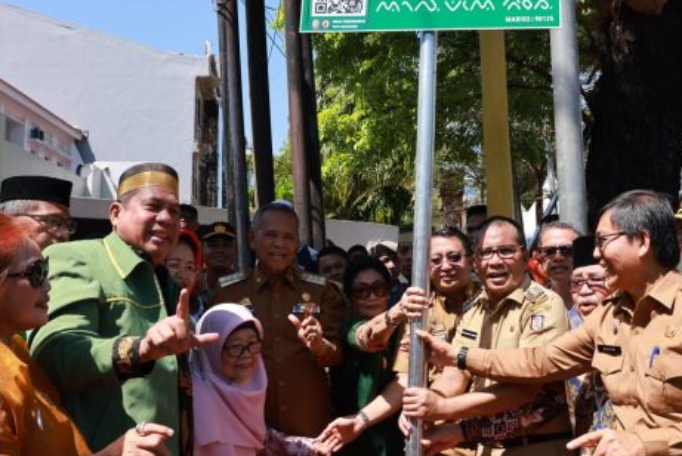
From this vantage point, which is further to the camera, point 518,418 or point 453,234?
point 453,234

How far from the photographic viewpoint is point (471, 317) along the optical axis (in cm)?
401

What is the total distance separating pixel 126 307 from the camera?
3.23 metres

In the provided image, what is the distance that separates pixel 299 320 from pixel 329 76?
8.54m

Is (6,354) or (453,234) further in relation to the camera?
(453,234)

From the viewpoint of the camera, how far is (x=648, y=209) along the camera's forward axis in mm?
2977

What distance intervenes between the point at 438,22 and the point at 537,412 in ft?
5.50

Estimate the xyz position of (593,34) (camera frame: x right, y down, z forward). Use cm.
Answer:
(300, -229, 988)

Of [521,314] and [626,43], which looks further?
[626,43]

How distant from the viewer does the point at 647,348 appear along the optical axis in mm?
2864

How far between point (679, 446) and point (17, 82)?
2743 cm

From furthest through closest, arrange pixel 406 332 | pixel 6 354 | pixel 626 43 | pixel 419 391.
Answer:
pixel 626 43 > pixel 406 332 > pixel 419 391 > pixel 6 354

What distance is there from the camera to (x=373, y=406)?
4.19 metres

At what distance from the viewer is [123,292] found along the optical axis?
3.25m

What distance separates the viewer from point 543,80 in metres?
11.0

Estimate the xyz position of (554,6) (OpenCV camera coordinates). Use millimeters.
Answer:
(839, -871, 3287)

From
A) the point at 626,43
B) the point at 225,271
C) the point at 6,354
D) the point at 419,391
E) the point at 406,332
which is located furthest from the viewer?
the point at 626,43

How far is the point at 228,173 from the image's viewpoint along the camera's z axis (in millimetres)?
10327

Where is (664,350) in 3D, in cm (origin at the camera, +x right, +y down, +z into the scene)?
(108, 41, 280)

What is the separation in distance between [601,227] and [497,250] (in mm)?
844

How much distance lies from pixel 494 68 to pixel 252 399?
11.1ft

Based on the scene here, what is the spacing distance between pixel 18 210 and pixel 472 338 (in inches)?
84.9

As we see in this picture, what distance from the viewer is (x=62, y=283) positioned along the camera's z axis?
3162 millimetres
